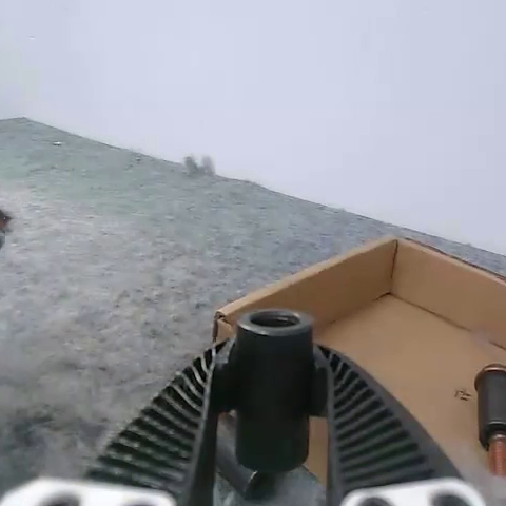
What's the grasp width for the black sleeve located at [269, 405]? Around 0.022 m
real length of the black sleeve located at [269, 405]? Around 0.041 m
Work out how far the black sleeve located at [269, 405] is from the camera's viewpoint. Around 0.117 m
